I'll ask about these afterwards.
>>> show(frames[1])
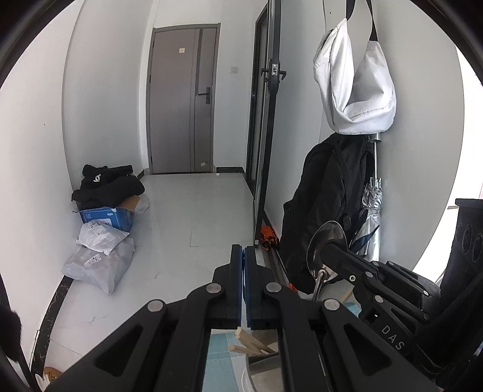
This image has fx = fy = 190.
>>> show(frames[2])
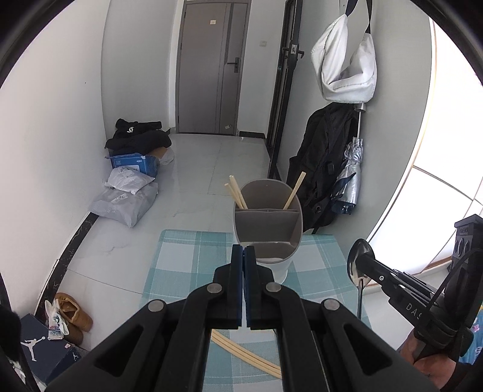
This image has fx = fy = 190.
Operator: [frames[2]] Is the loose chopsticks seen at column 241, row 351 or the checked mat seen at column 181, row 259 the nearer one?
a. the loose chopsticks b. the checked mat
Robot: a.
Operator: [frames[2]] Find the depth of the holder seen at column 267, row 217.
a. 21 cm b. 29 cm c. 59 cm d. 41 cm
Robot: b.
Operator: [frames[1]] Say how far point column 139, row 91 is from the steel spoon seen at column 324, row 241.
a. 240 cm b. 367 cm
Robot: a.
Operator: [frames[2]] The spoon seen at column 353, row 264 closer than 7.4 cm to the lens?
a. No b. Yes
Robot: a.
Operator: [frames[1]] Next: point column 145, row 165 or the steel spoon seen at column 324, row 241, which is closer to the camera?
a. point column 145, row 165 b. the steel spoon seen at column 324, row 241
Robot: b.
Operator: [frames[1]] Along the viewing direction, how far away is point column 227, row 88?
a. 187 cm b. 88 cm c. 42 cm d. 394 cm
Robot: a.
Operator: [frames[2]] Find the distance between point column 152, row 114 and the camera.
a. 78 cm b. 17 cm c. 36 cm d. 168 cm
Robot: d.
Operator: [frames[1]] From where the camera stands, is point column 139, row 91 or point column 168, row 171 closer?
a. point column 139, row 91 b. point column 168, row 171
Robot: a.
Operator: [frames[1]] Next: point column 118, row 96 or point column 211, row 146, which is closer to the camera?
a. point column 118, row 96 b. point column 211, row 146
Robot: a.
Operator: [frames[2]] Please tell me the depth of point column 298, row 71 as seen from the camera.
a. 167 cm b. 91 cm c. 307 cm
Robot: b.
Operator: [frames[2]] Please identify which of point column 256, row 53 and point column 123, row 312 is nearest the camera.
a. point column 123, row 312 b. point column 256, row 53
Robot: a.
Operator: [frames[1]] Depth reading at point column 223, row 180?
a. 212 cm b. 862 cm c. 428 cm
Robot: a.
